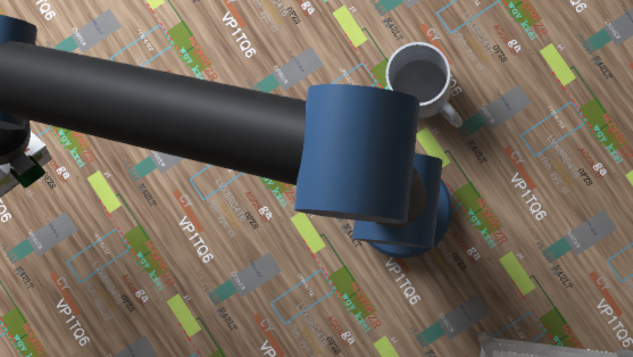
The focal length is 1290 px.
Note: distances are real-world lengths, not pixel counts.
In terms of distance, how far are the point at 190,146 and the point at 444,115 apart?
55.1 cm

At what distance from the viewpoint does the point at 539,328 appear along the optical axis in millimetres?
1555

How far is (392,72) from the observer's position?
1.558 m

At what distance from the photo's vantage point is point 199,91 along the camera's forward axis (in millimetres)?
1084

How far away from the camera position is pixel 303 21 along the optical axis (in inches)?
63.97

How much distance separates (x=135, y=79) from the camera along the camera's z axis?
3.673 feet

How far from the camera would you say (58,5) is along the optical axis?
5.453ft

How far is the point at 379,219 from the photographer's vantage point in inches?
40.52

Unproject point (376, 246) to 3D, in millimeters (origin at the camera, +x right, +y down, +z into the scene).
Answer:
(73, 82, 1552)

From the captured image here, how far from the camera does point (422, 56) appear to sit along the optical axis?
157.3cm

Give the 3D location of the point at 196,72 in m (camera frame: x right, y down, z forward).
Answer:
(-0.152, -0.134, 1.634)

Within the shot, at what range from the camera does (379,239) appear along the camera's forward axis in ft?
4.551

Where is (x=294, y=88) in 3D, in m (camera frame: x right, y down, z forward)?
(-0.027, -0.113, 1.618)
